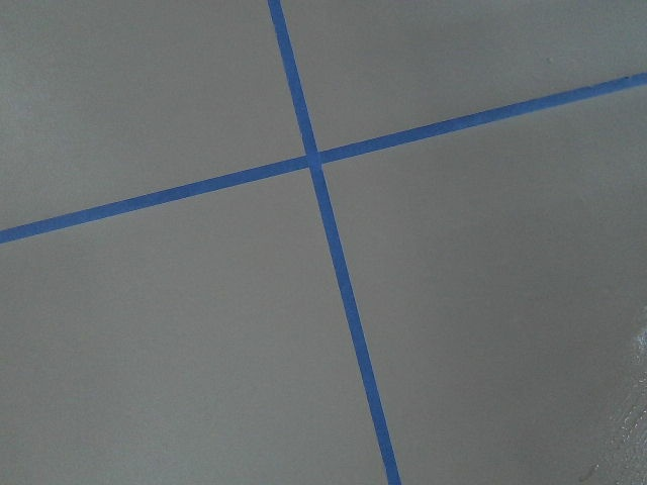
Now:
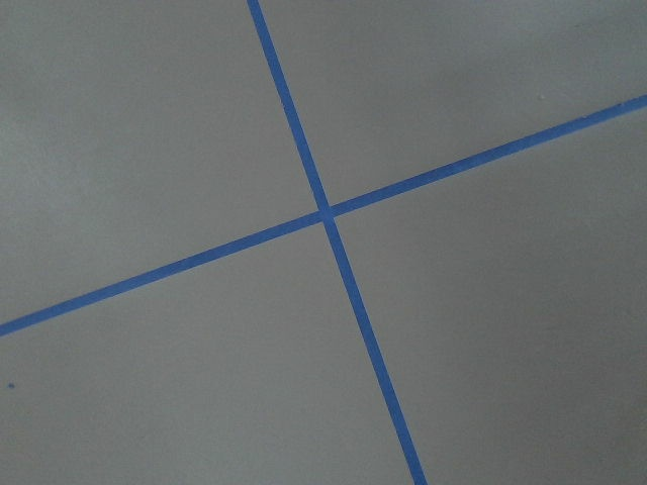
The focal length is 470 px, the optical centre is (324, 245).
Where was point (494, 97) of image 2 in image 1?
[503, 54]
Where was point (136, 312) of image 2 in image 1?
[98, 246]
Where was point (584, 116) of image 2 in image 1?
[591, 85]
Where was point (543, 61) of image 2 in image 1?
[557, 21]
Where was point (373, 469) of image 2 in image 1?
[338, 428]
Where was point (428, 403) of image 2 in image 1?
[400, 365]
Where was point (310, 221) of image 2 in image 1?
[296, 166]
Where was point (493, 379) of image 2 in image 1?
[469, 346]
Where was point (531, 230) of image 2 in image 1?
[523, 198]
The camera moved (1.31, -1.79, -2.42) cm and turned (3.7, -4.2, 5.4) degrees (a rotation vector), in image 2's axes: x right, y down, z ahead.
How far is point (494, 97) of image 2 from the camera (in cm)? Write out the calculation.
Match in image 1: (503, 54)
Lens distortion: small
Without the rotation = (503, 54) rotated by (-3.7, 4.2, -5.4) degrees = (521, 66)
Shift in y = 66 − 97 = -31 px
Pixels from centre = 66 − 245 = -179 px
Depth = (focal length × move down − pixels from centre × move ahead) / shift = (470 × (-1.79) − (-179) × (-2.42)) / (-31) = (-841.3 − 433.18) / (-31) = -1274.48 / (-31) = 41.1 cm
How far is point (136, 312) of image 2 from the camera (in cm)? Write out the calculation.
Match in image 1: (98, 246)
Lens distortion: small
Without the rotation = (98, 246) rotated by (-3.7, 4.2, -5.4) degrees = (141, 295)
Shift in y = 295 − 312 = -17 px
Pixels from centre = 295 − 245 = 50 px
Depth = (focal length × move down − pixels from centre × move ahead) / shift = (470 × (-1.79) − 50 × (-2.42)) / (-17) = (-841.3 − (-121)) / (-17) = -720.3 / (-17) = 42.4 cm
